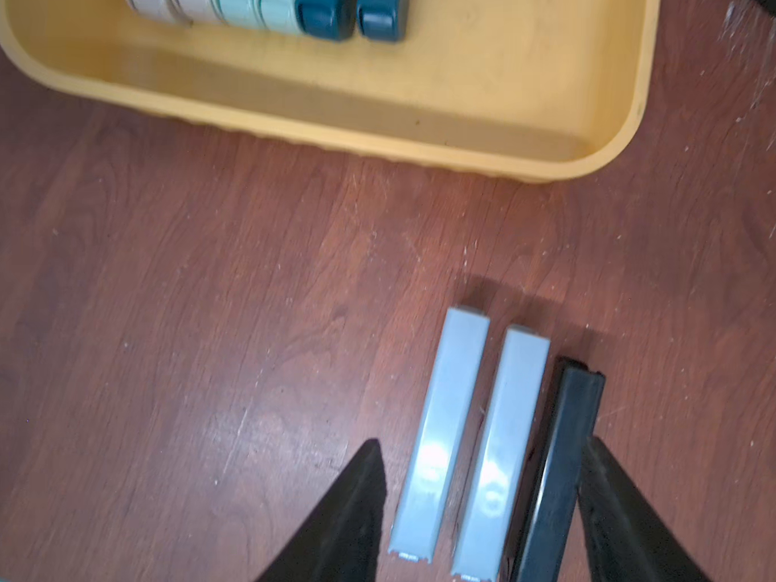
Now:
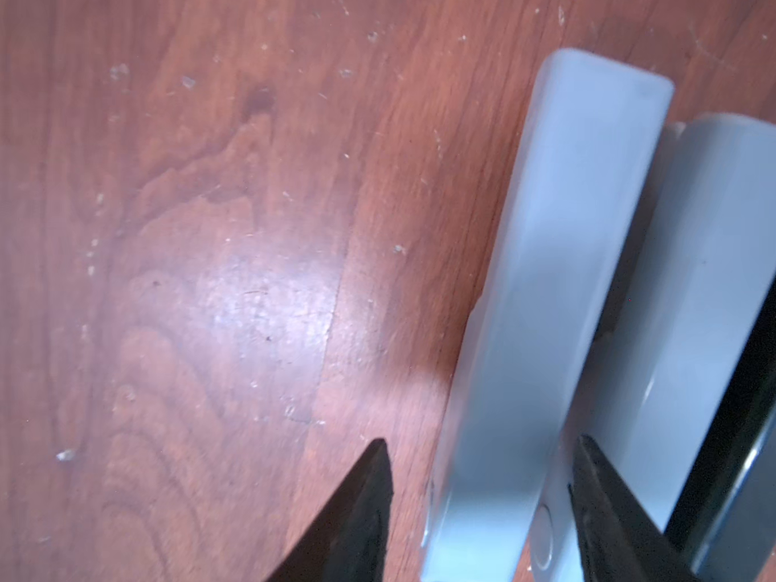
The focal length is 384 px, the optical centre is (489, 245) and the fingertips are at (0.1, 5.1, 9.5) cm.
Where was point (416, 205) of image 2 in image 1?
[401, 357]
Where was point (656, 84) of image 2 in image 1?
[483, 321]
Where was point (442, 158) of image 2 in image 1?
[414, 336]
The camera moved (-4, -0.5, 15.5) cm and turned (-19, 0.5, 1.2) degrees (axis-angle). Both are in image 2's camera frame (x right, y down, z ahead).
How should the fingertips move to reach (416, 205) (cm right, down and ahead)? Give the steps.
Match in image 1: (401, 357)
Lens distortion: small, but non-square pixels can throw off triangulation
Estimated depth ≈ 11.5 cm
Right of the camera = (x − centre x) × depth ÷ focal length = (416 − 489) × 11.5 ÷ 384 = -2.2 cm
Down from the camera = (y − centre y) × depth ÷ focal length = (205 − 245) × 11.5 ÷ 384 = -1.2 cm
From the fingertips = (right, down, depth) − fingertips = (-2.2, -1.2, 11.5) − (0.1, 5.1, 9.5) = (-2.3, -6.3, 2.0) cm
Is that point where the fingertips would close? no
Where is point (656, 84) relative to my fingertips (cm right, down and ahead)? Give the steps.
Match in image 1: (483, 321)
Lens distortion: small
Without the rotation = (483, 321) rotated by (19, -0.5, -1.2) degrees = (480, 193)
Shift in x = 480 − 656 = -176 px
Pixels from centre = 480 − 489 = -9 px
Depth = (focal length × move right − pixels from centre × move ahead) ÷ shift = (384 × (-4) − (-9) × 15.5) ÷ (-176) = (-1536 − (-139.5)) ÷ (-176) = -1396.5 ÷ (-176) = 7.9 cm
Right of the camera ≈ 3.5 cm
Down from the camera ≈ -3.1 cm
From the fingertips = (right, down, depth) − fingertips = (3.5, -3.1, 7.9) − (0.1, 5.1, 9.5) = (3.4, -8.2, -1.6) cm
Is that point where the fingertips would close? no
